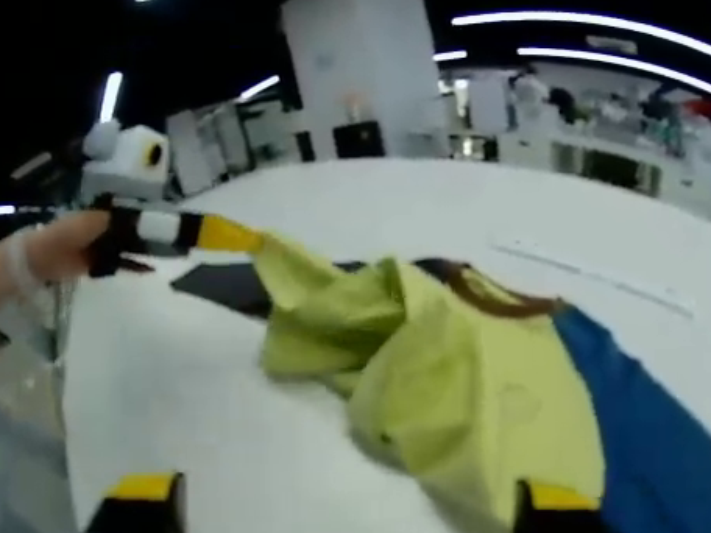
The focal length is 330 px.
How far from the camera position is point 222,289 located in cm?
45.6

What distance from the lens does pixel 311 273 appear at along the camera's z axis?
25.9cm

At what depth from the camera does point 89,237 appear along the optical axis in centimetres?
21.7

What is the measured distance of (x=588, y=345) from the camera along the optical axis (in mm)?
230

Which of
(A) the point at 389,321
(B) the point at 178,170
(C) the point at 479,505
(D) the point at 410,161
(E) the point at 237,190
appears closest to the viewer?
(C) the point at 479,505

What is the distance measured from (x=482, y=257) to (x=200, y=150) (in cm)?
633.3

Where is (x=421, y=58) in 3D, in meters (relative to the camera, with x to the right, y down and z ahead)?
(0.652, -2.102, 2.729)

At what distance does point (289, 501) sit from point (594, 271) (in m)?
0.42

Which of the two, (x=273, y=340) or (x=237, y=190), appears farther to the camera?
(x=237, y=190)

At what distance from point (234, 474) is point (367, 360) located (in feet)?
0.45

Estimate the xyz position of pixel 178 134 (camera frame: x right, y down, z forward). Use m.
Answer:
(-3.175, -2.603, 5.097)

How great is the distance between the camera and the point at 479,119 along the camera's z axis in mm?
2139

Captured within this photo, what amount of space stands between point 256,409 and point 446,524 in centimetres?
17.4

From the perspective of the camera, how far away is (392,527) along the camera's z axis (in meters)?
0.14

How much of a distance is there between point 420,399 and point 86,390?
0.41 meters

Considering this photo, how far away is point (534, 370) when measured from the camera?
0.22 m

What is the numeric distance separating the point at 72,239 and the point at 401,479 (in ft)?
1.08

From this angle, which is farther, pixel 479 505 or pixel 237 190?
pixel 237 190

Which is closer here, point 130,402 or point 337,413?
point 337,413

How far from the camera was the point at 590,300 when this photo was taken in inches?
11.57

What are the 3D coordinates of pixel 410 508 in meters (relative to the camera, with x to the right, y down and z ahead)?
(0.034, 0.138, 0.149)

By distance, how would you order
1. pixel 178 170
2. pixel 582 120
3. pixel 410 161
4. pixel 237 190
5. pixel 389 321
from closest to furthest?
pixel 389 321, pixel 410 161, pixel 237 190, pixel 582 120, pixel 178 170

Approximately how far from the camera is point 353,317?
24.2cm
